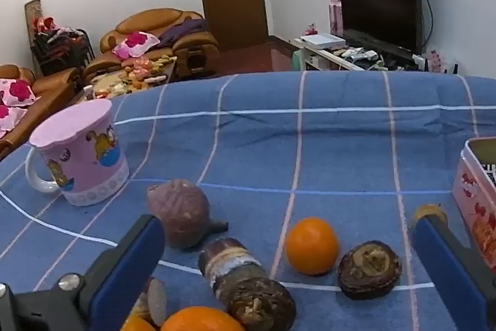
To put the smaller orange seen at (x=312, y=244) where the pink cartoon mug is, should it go right or left in the photo?
(A) right
(B) left
Answer:
B
Where the television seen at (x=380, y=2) is the reference, is the pink cartoon mug right or left of it in the photo?
(A) right
(B) left
Answer:
B
Is the smaller orange seen at (x=312, y=244) wider than what fits between fingers that open to 0.65 in?
(A) Yes
(B) No
Answer:
A
If the blue checked cloth seen at (x=350, y=148) were picked up and set down at the pink cartoon mug, which way would it have moved across the image: left or right?
(A) left
(B) right
Answer:
A
which way does the blue checked cloth seen at (x=350, y=148) move in the image to get to the television, up or down?
(A) down
(B) up
Answer:
B
On screen, relative to the pink cartoon mug, is the television up or down?
(A) up
(B) down
Answer:
A
The television is the goal; which way does the smaller orange seen at (x=312, y=244) move relative to the camera: farther or closer?
(A) farther
(B) closer
Answer:
A
